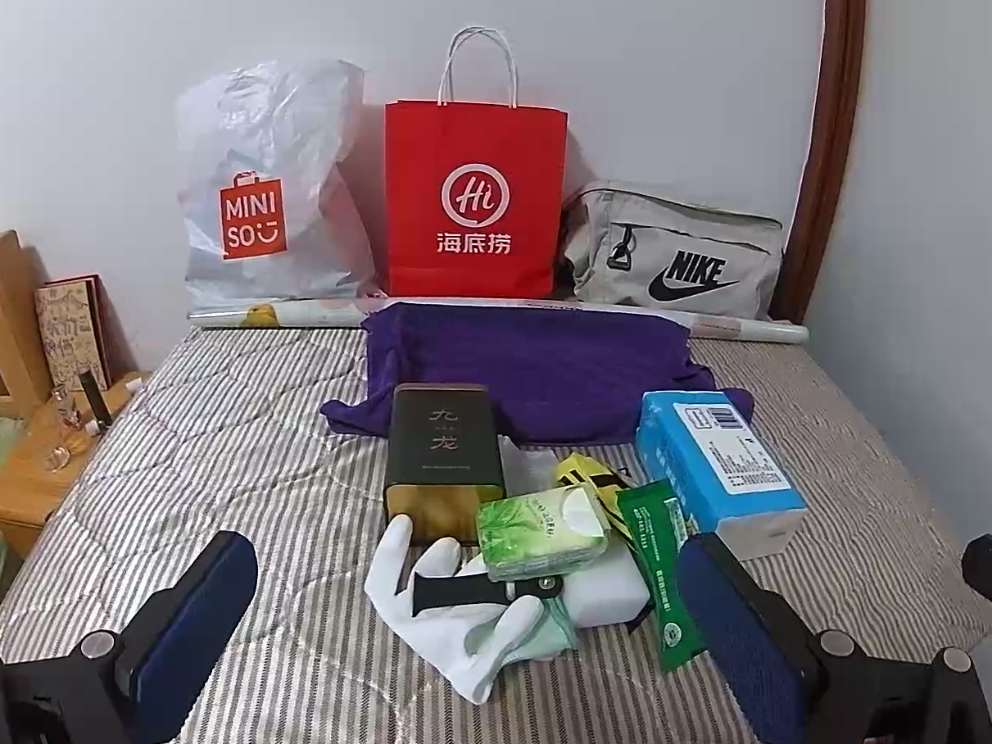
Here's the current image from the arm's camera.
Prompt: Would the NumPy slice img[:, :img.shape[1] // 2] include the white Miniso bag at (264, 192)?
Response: yes

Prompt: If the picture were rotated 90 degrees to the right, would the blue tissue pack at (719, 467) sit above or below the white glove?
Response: below

